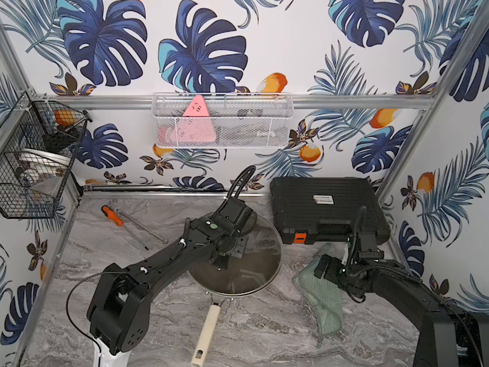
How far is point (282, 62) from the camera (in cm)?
87.2
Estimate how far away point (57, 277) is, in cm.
101.5
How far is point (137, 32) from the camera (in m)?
0.811
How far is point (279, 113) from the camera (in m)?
0.965
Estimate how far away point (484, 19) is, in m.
0.775
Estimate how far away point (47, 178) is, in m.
0.849
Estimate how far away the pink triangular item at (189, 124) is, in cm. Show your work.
Actual size ≈ 10.7 cm
Edge pixels: (189, 104), (189, 143)
Apparent size = 143 - 104 = 39 px
Focal length ≈ 320 px
Distance = focal length * actual size / apparent size = 320 * 10.7 / 39 = 87.8 cm
